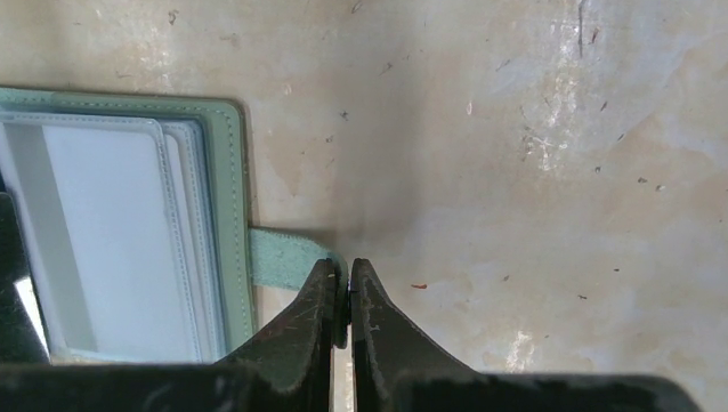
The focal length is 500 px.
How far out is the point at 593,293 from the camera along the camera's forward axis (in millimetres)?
155

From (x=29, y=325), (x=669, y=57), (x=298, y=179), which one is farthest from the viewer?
(x=29, y=325)

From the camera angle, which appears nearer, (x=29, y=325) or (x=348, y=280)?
(x=348, y=280)

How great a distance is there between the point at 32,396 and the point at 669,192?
15.3 centimetres

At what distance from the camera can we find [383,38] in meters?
0.131

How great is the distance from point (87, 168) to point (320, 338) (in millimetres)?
107

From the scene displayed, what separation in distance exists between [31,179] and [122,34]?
0.185 ft

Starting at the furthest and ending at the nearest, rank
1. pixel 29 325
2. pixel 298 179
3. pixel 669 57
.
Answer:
pixel 29 325
pixel 298 179
pixel 669 57

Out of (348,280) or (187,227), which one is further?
(187,227)

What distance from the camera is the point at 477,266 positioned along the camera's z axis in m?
0.156

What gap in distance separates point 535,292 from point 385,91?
79 mm

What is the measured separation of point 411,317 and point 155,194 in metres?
0.092

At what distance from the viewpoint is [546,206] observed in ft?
0.476

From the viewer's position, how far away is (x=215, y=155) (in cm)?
14.9

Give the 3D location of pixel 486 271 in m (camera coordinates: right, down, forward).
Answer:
(0.039, 0.021, 0.157)

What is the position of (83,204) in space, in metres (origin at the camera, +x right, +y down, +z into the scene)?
(-0.090, 0.000, 0.157)

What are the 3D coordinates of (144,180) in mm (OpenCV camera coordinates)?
(-68, -8, 151)

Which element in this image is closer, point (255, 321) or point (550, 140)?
point (550, 140)

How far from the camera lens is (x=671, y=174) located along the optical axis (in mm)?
137

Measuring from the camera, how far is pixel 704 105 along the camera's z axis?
12.8 centimetres

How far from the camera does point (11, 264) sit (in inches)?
6.46

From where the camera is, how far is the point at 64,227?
0.161m

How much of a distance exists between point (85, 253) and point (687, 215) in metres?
0.189
